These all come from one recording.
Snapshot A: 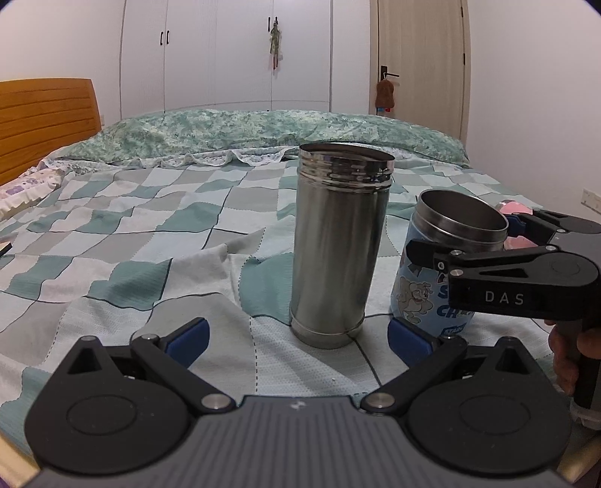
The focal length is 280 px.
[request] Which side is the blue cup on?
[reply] right
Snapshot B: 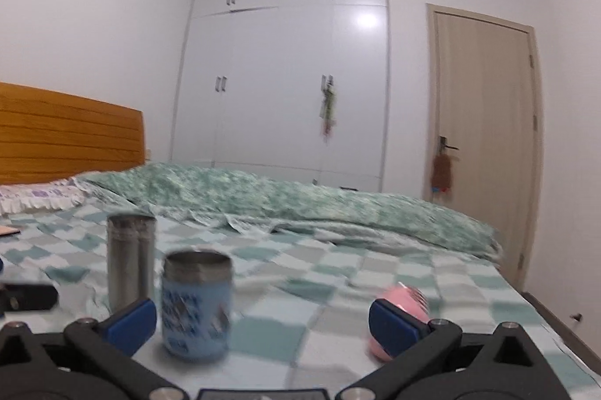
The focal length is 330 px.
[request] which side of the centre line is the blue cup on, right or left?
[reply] left
